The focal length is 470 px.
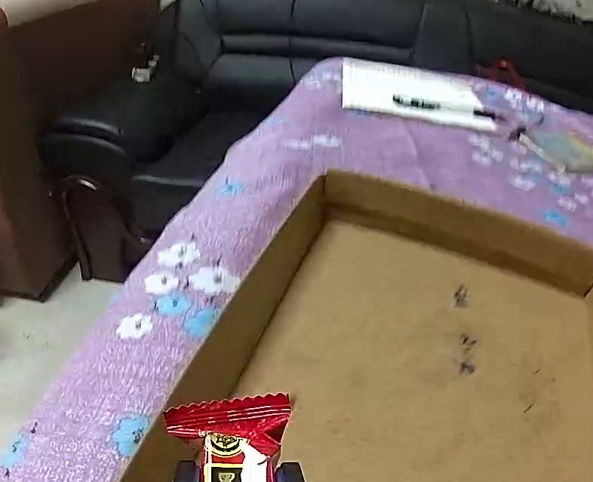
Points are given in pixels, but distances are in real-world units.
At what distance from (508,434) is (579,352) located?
0.294 ft

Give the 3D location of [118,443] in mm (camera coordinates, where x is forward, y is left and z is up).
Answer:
(171, 75, -84)

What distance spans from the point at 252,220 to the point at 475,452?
0.20 metres

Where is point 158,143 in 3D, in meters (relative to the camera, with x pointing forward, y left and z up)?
(1.222, 0.365, 0.279)

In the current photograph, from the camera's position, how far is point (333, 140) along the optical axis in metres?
0.43

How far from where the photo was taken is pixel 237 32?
1437 millimetres

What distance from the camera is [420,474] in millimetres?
171

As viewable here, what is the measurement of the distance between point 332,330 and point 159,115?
1.17 metres

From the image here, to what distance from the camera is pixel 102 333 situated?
22.5 cm

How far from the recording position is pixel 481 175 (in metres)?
0.41

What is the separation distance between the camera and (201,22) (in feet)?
4.72

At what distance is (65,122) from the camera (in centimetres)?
115.1

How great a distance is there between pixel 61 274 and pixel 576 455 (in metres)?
1.55

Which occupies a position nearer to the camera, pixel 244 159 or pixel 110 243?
pixel 244 159

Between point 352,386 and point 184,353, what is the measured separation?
3.24 inches

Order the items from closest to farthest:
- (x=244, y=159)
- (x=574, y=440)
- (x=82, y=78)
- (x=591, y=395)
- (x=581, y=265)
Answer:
(x=574, y=440), (x=591, y=395), (x=581, y=265), (x=244, y=159), (x=82, y=78)

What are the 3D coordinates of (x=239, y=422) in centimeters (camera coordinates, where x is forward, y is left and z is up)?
(11.2, 1.4, -4.7)

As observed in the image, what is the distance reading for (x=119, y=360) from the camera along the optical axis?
8.24 inches

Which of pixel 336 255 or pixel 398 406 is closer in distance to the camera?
pixel 398 406

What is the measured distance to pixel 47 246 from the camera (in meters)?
1.28

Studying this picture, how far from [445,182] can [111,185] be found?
104.1cm

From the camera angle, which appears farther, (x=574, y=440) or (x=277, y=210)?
(x=277, y=210)

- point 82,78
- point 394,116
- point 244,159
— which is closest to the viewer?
point 244,159
